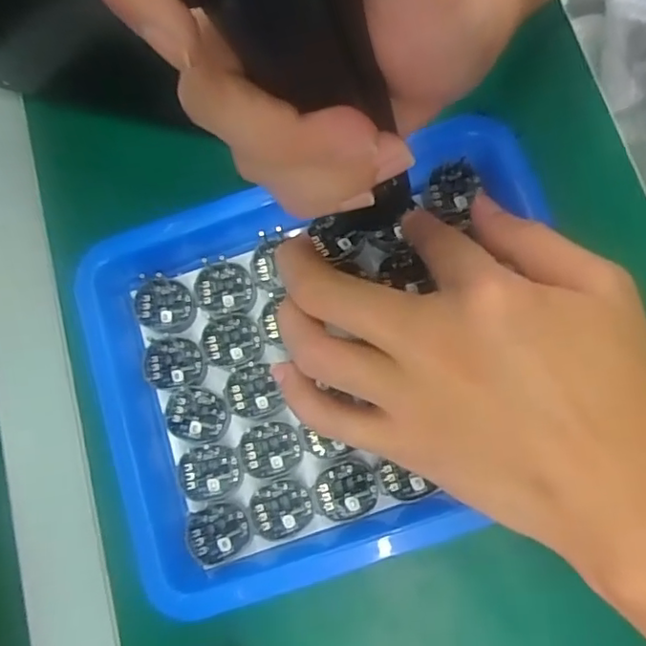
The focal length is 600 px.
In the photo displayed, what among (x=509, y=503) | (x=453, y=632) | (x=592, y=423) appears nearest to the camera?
(x=592, y=423)

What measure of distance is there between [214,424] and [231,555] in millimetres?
57

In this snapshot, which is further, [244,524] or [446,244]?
[244,524]

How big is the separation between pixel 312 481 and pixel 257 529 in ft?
0.10

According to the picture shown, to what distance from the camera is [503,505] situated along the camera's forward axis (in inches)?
8.62

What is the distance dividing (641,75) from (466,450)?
32.6cm

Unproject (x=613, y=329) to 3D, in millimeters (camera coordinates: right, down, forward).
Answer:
(98, 2, 204)

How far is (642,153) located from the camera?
399mm

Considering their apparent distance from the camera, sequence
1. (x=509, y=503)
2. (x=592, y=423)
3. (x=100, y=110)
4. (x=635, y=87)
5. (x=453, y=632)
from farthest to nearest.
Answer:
(x=635, y=87) > (x=100, y=110) > (x=453, y=632) > (x=509, y=503) > (x=592, y=423)

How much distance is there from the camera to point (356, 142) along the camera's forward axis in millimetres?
167

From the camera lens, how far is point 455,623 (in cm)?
25.9

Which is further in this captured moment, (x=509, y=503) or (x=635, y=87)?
(x=635, y=87)

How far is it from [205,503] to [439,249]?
147 millimetres

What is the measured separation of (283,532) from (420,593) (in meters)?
0.07

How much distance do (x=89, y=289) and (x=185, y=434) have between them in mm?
82

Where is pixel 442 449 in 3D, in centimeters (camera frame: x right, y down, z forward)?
(4.3, 4.5, 21.6)

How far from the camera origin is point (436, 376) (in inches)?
8.08

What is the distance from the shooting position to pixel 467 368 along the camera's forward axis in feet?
0.66

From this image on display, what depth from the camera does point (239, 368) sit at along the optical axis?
0.28 meters

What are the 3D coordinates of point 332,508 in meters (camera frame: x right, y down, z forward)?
(0.004, 0.080, 0.261)

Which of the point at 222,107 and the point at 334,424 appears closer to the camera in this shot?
the point at 222,107

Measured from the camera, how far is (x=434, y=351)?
0.20 m

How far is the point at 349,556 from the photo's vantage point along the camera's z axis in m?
0.24
